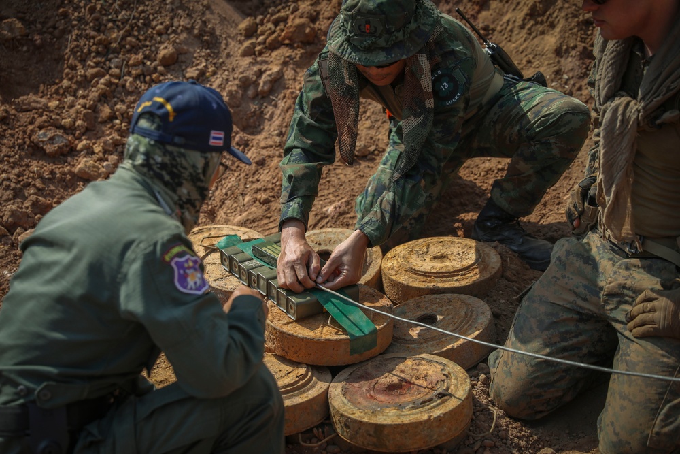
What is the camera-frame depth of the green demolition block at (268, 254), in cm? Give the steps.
Edges: (252, 250), (280, 250)
Real size parallel to the image plane ≈ 17.3 cm
Size in the image = 280 − 252 = 28 px
Focal length ≈ 640 px
Distance = focal length × real size / size in the image = 640 × 17.3 / 28 = 395.4 cm
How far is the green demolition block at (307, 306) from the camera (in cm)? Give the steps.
Edges: (286, 306), (322, 306)
Real size parallel to the image plane ≈ 19.7 cm
Size in the image = 322 − 286 = 36 px
Distance = focal length × real size / size in the image = 640 × 19.7 / 36 = 350.2 cm
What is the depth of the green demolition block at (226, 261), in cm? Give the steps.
Edges: (237, 247), (224, 268)
Real size parallel to the image plane ≈ 15.8 cm
Size in the image = √((237 − 224)² + (268 − 247)²) = 25 px
Distance = focal length × real size / size in the image = 640 × 15.8 / 25 = 404.5 cm
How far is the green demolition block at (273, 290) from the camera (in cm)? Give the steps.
Edges: (277, 278), (274, 303)
Real size parallel to the image plane ≈ 13.8 cm
Size in the image = √((277 − 274)² + (303 − 278)²) = 25 px
Distance = focal length × real size / size in the image = 640 × 13.8 / 25 = 353.3 cm
